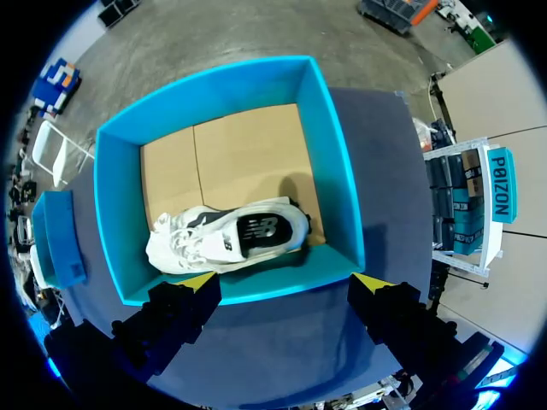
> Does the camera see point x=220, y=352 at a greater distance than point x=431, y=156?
no
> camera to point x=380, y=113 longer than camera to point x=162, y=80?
no
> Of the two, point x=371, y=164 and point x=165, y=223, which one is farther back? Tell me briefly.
Point x=371, y=164.
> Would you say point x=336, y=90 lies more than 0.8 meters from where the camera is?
no
